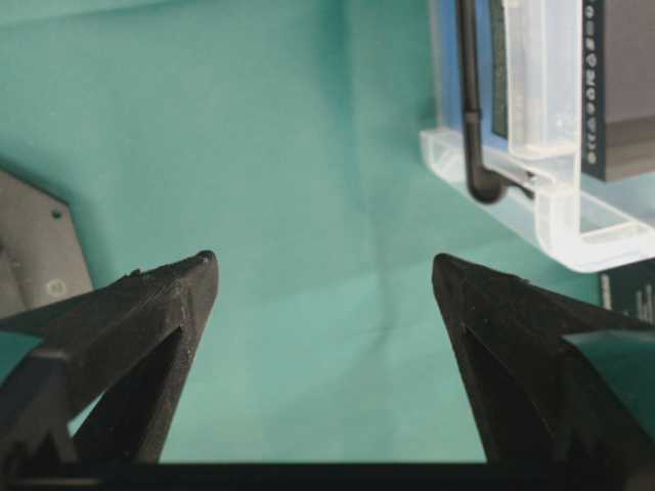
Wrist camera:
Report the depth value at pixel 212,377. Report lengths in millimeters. roughly 451 millimeters
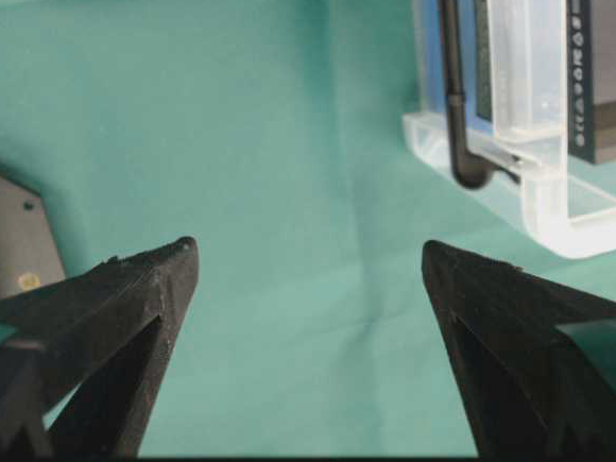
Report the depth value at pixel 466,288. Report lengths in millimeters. roughly 129 millimeters
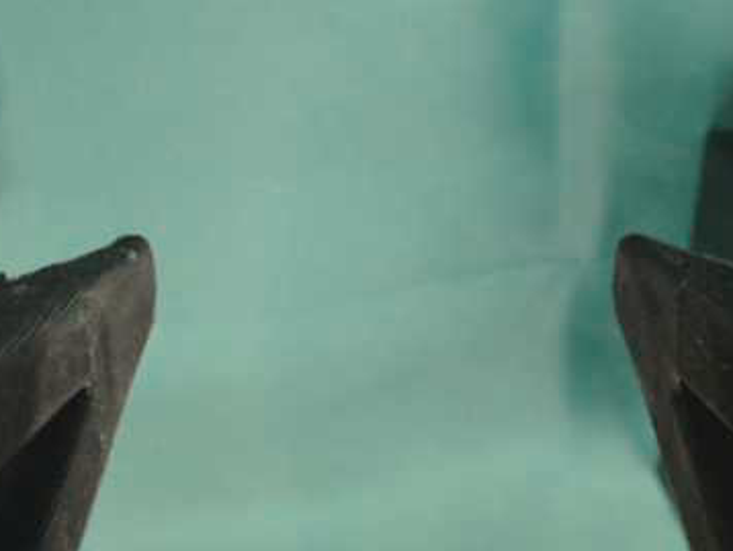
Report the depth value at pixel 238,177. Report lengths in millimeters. roughly 404 millimeters
